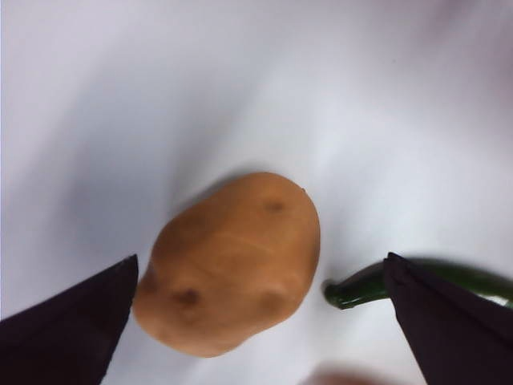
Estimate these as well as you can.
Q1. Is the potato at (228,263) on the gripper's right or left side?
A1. Left

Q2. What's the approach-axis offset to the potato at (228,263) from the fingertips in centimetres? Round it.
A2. About 1 cm

